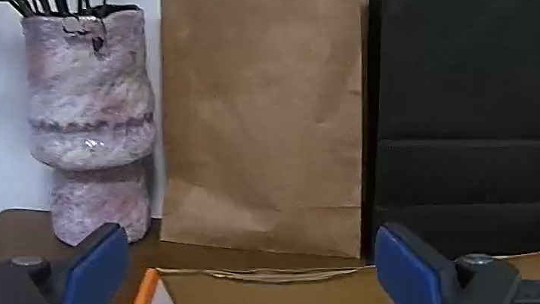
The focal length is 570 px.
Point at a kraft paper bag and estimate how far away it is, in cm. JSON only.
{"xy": [261, 65], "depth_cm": 54.4}
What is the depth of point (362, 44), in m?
0.54
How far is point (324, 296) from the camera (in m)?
0.39
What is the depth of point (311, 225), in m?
0.54
